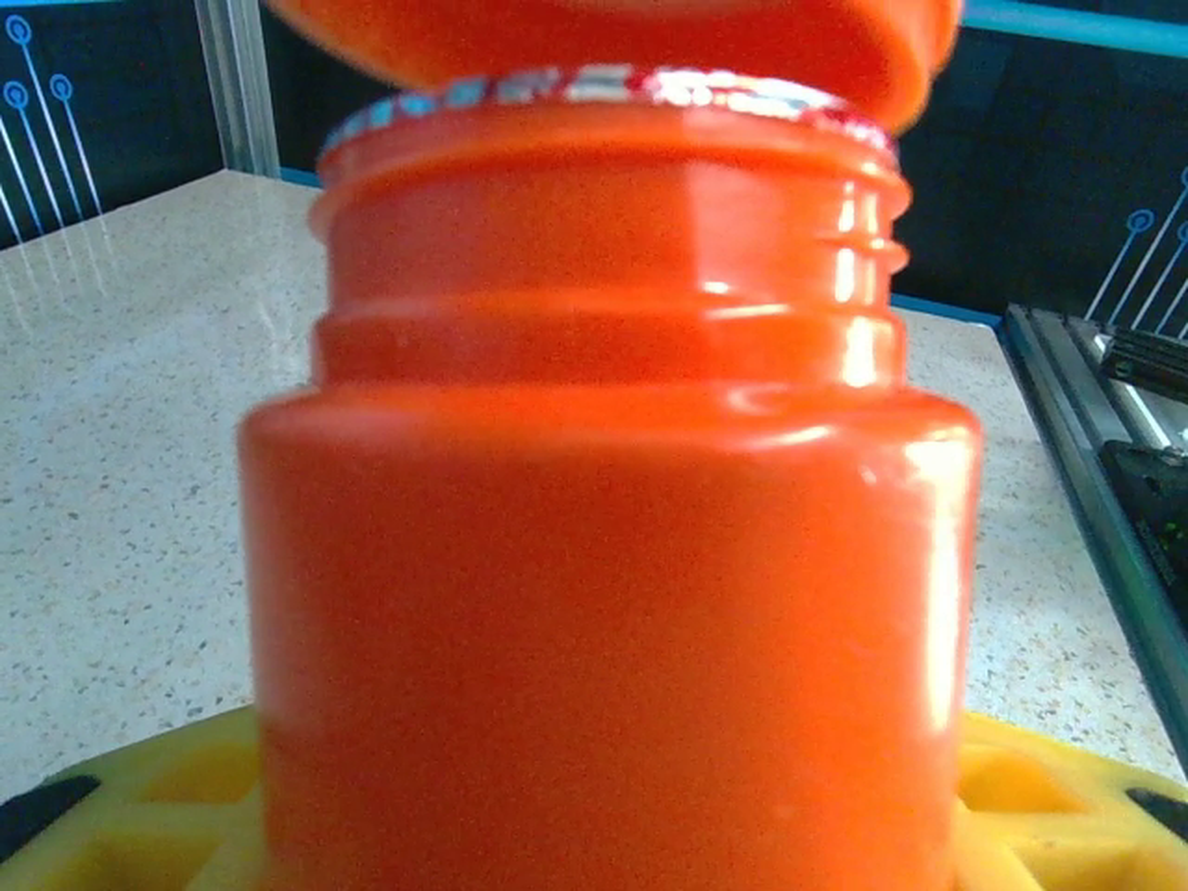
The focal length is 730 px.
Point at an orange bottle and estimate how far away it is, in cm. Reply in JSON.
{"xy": [613, 557], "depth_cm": 4.4}
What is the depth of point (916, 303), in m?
0.620
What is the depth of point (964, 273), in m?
0.607
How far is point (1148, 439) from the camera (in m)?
0.453
